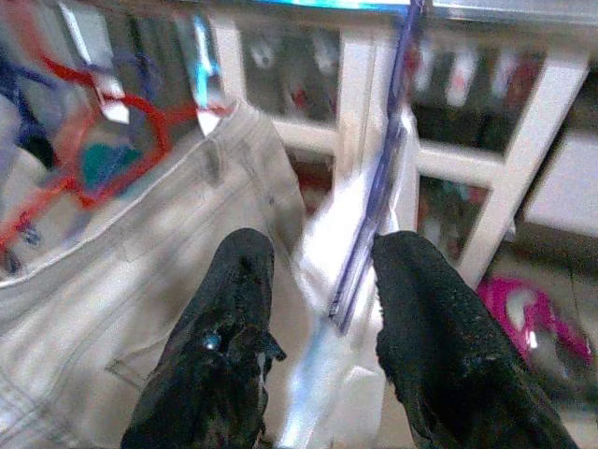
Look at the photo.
does the surface at 561,154 sit further than 30 cm away from the lens
Answer:
yep
Give me the depth of the surface at 350,130.
Answer:
84.2 cm
What's the camera's distance to the surface at 237,322?
Answer:
6.7 cm
